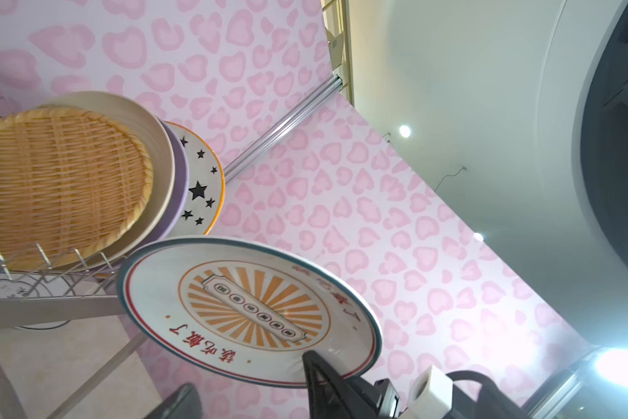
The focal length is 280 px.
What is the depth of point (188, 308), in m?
0.226
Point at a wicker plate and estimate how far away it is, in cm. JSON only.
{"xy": [53, 172], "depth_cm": 30.1}
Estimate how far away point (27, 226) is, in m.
0.274
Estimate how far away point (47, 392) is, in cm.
52.6
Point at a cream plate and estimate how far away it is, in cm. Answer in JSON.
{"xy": [237, 304], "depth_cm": 22.0}
